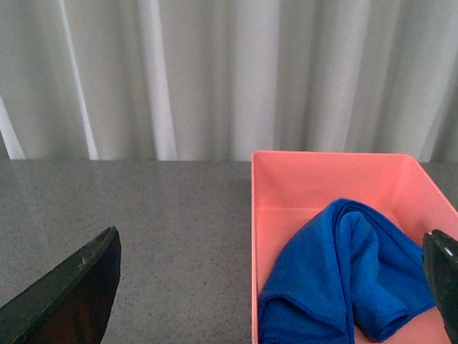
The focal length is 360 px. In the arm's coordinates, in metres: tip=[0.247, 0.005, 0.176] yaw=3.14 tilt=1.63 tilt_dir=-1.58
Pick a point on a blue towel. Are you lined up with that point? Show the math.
Blue towel: at (349, 269)
Going straight down, the gripper lands: below the picture
Gap right in the picture ≈ 0.116 m
Gap up in the picture ≈ 0.226 m
Picture right, in the arm's axes = (cos(yaw), sin(yaw)) = (cos(3.14), sin(3.14)) = (-1.000, 0.002)
Picture up, in the arm's axes = (-sin(yaw), cos(yaw)) = (-0.002, -1.000)
Move = gap right * picture right + gap up * picture up = 0.116 * (-1.000, 0.002) + 0.226 * (-0.002, -1.000) = (-0.116, -0.226) m
Target = tip + move = (0.247, 0.005) + (-0.116, -0.226) = (0.131, -0.221) m
Distance to move = sqrt((-0.116)^2 + (-0.226)^2) = 0.254 m
Lined up (within 0.02 m)? 0.254 >= 0.02, so no
